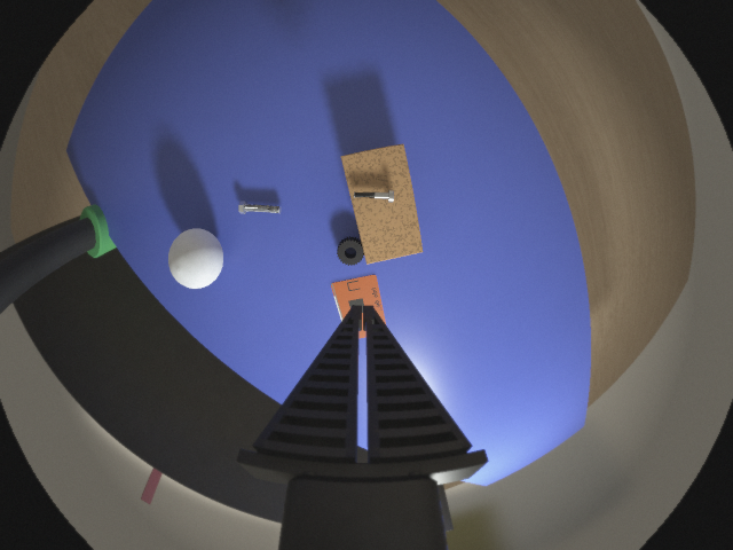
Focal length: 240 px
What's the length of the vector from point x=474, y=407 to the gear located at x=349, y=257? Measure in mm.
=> 398 millimetres.
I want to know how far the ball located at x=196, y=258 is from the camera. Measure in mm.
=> 195 millimetres.
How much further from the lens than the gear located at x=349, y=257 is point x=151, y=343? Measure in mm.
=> 131 millimetres.
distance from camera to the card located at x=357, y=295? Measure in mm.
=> 283 millimetres.
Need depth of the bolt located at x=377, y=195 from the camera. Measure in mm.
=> 193 millimetres.
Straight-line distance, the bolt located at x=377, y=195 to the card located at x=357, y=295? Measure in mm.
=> 129 millimetres.
